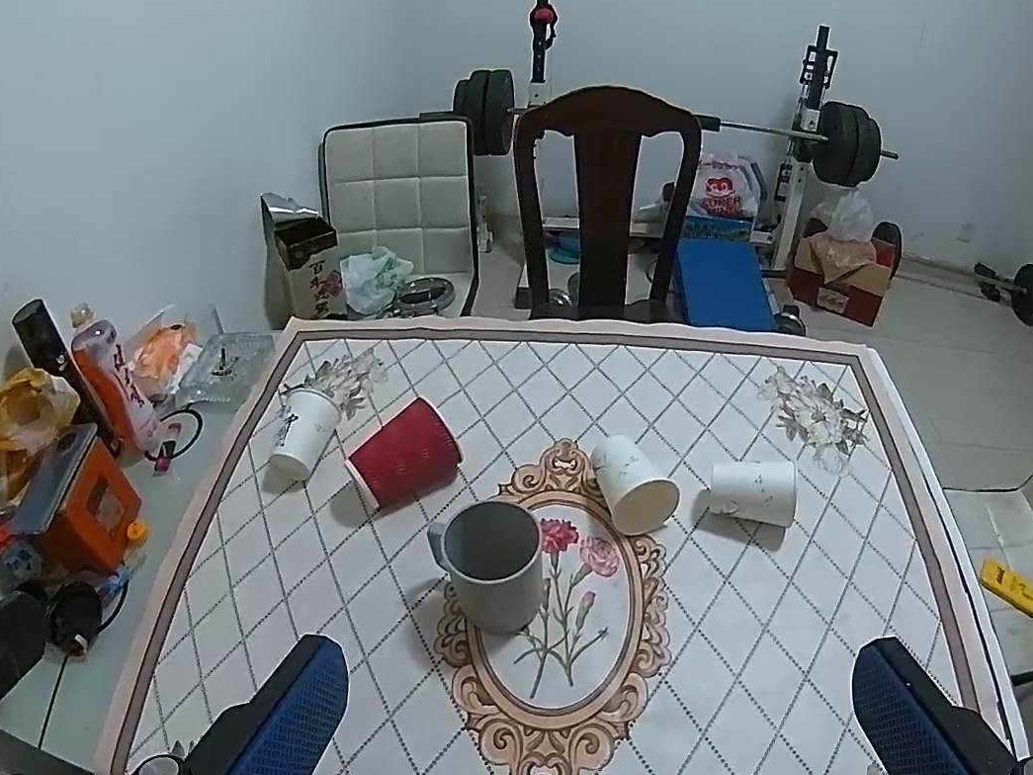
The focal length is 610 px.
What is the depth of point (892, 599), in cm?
58.5
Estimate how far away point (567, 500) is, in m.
0.659
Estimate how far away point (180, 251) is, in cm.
85.4
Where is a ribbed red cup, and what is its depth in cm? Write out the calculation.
Pixel: (403, 451)
Edge pixels: (365, 485), (449, 429)
Span in the image = sqrt((449 - 365)^2 + (485 - 429)^2) = 101 px
Actual span: about 10.5 cm
Depth = focal length * actual span / span in the image = 610 * 10.5 / 101 = 63.4 cm
